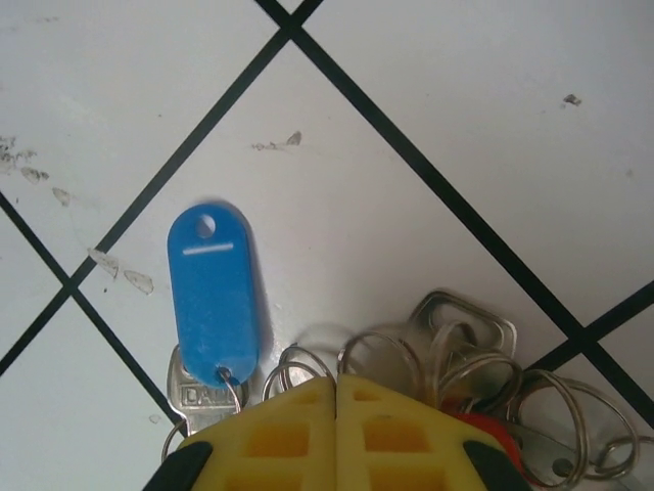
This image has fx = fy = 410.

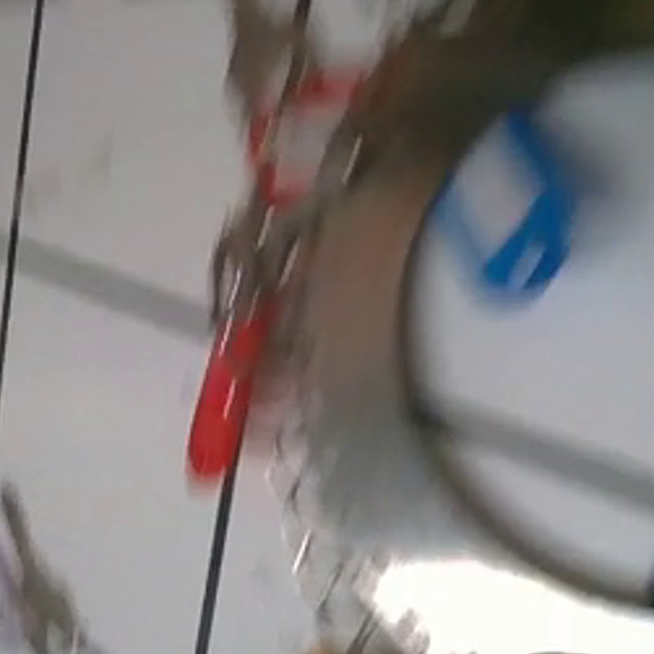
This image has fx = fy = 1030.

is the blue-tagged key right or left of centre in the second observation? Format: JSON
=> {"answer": "right"}
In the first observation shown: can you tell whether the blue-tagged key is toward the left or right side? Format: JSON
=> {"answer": "left"}
